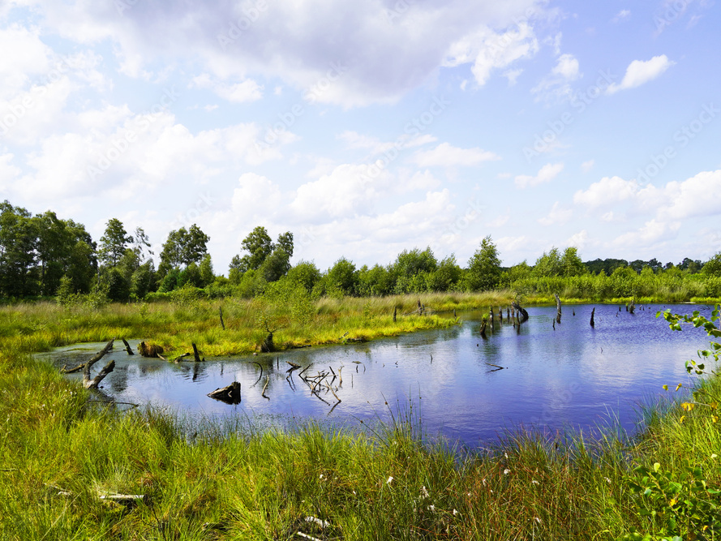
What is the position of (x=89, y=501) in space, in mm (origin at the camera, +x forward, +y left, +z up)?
(4018, 2732, -2335)

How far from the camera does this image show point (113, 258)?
59374 mm

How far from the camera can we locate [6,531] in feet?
10.6

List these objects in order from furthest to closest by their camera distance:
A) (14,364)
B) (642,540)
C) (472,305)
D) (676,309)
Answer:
(472,305)
(676,309)
(14,364)
(642,540)

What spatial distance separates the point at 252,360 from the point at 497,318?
19.7 m

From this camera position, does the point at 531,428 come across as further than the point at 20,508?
Yes

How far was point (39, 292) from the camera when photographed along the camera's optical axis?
40.6 meters

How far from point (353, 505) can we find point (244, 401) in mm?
6174

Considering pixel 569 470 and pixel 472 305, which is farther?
pixel 472 305

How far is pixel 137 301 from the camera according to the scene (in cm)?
3174

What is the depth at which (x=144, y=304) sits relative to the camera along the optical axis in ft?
79.0

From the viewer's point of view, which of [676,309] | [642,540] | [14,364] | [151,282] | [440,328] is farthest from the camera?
[151,282]

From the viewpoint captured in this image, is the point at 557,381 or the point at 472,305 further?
the point at 472,305

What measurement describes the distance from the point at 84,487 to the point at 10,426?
2.60 meters

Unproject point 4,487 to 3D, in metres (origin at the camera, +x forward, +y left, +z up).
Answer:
(4.02, 3.61, -2.21)

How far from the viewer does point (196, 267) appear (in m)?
54.4

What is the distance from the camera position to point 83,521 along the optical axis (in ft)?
12.0

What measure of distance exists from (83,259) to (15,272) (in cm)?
732

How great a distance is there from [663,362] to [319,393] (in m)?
10.9

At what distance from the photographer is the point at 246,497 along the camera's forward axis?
13.6 ft

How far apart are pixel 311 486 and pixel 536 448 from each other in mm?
2727

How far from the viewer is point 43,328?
17.5 meters

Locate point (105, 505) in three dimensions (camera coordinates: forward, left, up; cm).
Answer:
(405, 259, -239)
